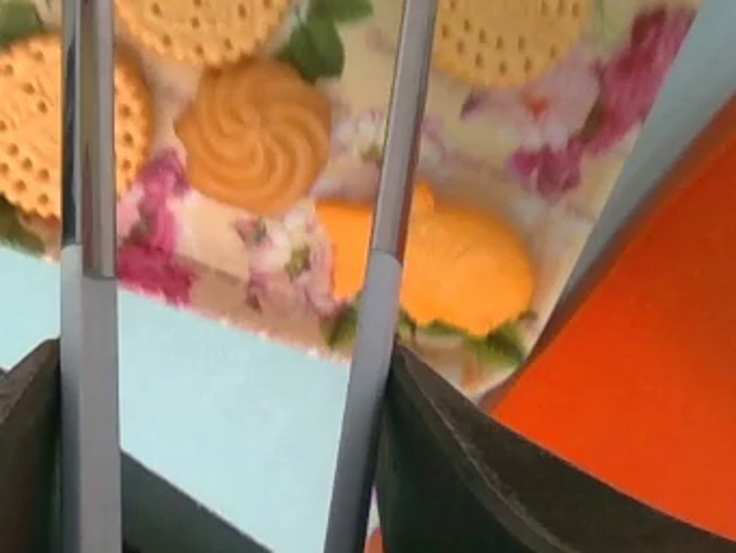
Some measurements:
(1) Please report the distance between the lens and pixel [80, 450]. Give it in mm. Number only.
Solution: 124
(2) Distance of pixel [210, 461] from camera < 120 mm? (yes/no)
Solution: no
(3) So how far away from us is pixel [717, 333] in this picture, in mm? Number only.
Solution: 300
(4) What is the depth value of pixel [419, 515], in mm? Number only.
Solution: 116
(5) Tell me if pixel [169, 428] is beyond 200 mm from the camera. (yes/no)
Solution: yes
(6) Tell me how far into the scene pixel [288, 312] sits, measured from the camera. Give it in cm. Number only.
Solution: 26.6
